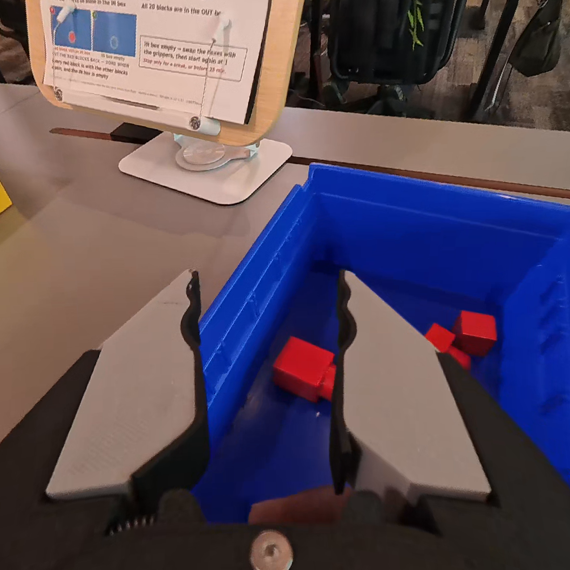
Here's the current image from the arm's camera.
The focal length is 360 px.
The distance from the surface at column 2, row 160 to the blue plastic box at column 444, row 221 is 25.8 inches.
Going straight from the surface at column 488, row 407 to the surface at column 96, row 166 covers 23.9 inches.
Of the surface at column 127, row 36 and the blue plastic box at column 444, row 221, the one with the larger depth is the surface at column 127, row 36.
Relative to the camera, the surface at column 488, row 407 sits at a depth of 3.1 inches.
